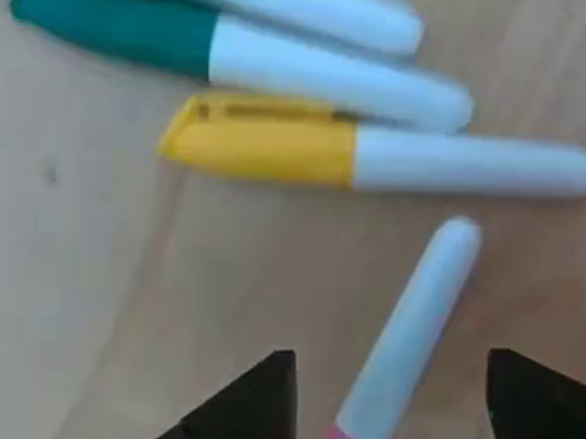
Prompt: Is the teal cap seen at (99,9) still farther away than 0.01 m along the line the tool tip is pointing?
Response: yes

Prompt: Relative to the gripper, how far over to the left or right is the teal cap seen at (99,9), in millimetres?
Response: left: 57 mm

